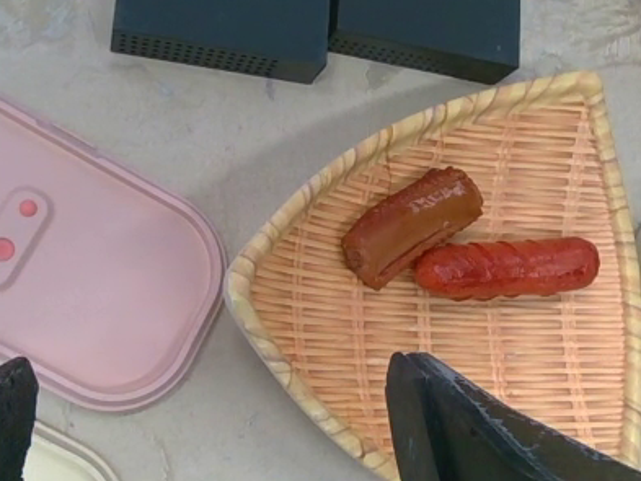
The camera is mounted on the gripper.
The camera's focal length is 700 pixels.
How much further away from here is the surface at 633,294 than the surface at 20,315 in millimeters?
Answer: 79
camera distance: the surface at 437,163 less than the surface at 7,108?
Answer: Nope
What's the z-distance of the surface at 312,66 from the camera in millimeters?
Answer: 332
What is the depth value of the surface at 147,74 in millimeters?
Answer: 329
